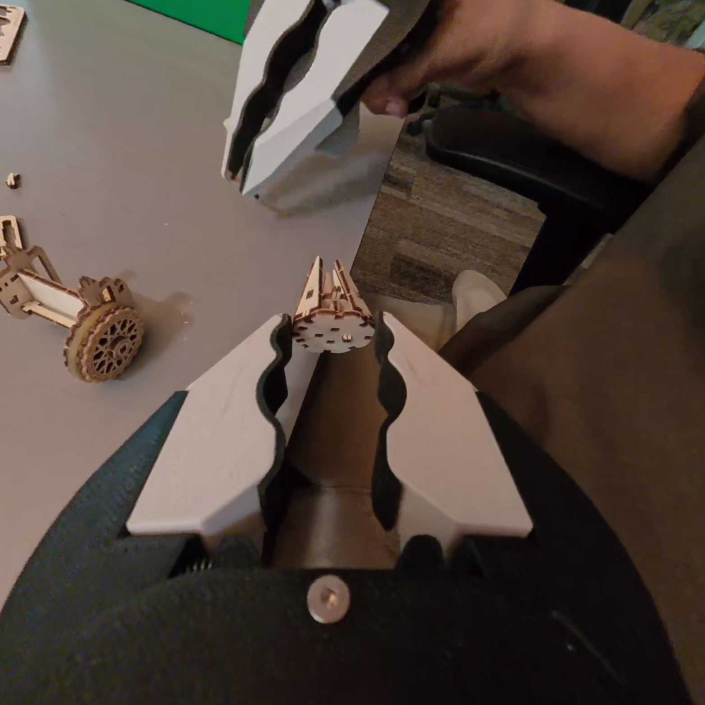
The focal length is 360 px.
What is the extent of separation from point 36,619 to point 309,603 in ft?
0.127

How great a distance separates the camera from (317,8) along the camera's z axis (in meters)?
0.170

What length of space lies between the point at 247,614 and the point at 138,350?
0.492 feet

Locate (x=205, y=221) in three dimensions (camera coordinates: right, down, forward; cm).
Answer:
(-9.1, -8.0, 21.8)

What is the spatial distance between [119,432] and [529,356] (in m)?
0.210

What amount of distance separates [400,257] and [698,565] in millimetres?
1305

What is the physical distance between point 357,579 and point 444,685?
15mm

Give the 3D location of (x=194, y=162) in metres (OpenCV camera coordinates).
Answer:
(-0.109, -0.131, 0.243)

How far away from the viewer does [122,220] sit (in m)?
0.202

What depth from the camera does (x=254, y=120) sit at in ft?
0.613

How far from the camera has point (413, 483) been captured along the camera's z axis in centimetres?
7.1

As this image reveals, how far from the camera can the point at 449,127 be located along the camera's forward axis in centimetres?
31.9

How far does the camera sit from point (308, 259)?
224 millimetres

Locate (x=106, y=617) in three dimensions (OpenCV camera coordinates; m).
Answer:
(-0.035, 0.037, 0.049)

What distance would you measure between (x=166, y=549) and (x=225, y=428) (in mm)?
27

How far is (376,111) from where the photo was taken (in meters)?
0.233

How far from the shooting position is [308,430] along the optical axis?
0.558ft

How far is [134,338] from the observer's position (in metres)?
0.155
